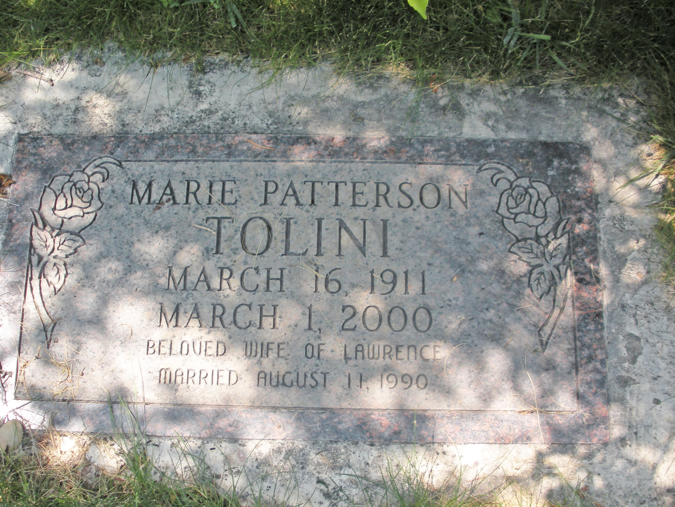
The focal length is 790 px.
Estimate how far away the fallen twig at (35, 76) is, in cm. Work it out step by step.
Edges: (13, 69), (54, 84)
Physical span ≈ 4.7 cm
Span in pixels = √((54 - 13)² + (84 - 69)²) = 44 px
Depth = focal length · physical span / span in pixels = 790 · 4.7 / 44 = 84.4 cm
